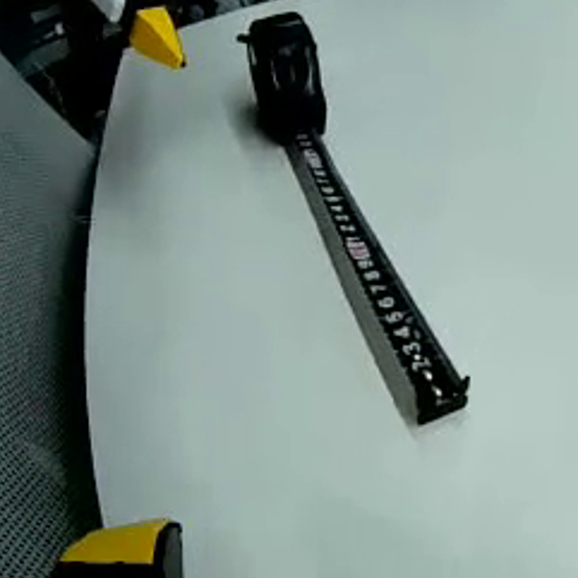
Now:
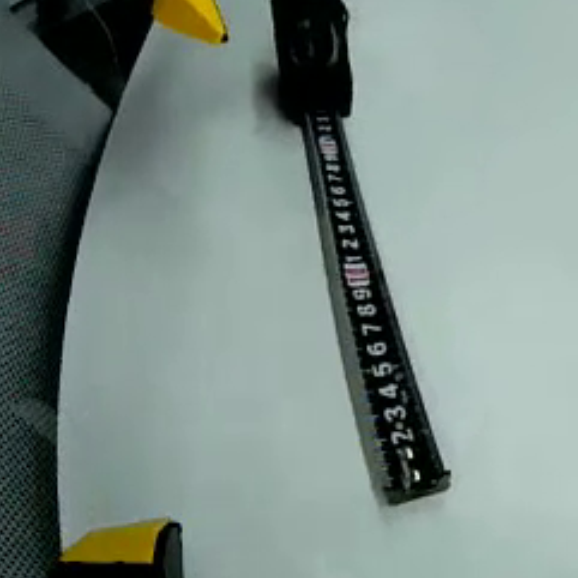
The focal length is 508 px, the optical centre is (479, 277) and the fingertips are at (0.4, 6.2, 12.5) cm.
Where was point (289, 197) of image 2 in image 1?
[282, 208]
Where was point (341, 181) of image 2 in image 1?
[330, 185]
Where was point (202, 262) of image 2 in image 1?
[212, 259]
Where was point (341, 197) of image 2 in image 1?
[332, 198]
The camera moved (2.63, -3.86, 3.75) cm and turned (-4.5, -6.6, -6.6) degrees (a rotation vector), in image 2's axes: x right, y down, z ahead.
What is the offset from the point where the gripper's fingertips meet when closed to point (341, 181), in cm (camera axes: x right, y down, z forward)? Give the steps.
Same point in image 1: (330, 185)
Lens distortion: small
Without the rotation = (330, 185) rotated by (4.5, 6.6, 6.6) degrees = (403, 133)
Parallax in x = 403 - 341 = 62 px
Pixels from centre = 403 - 479 = -76 px
Depth = (focal length * move right - pixels from centre * move ahead) / parallax = (508 * 2.63 - (-76) * 3.75) / 62 = (1336.04 - (-285)) / 62 = 1621.04 / 62 = 26.1 cm
Right of the camera: about -7.3 cm
Down from the camera: about -5.1 cm
Offset = (right, down, depth) - fingertips = (-7.3, -5.1, 26.1) - (0.4, 6.2, 12.5) = (-7.7, -11.3, 13.6) cm
Would closing now pinch that exact spot? no
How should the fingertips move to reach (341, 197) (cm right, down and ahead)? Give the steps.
Same point in image 1: (332, 198)
Lens distortion: small
Without the rotation = (332, 198) rotated by (4.5, 6.6, 6.6) degrees = (404, 146)
Parallax in x = 404 - 341 = 63 px
Pixels from centre = 404 - 479 = -75 px
Depth = (focal length * move right - pixels from centre * move ahead) / parallax = (508 * 2.63 - (-75) * 3.75) / 63 = (1336.04 - (-281.25)) / 63 = 1617.29 / 63 = 25.7 cm
Right of the camera: about -7.2 cm
Down from the camera: about -4.2 cm
Offset = (right, down, depth) - fingertips = (-7.2, -4.2, 25.7) - (0.4, 6.2, 12.5) = (-7.6, -10.4, 13.2) cm
Would closing now pinch that exact spot? no
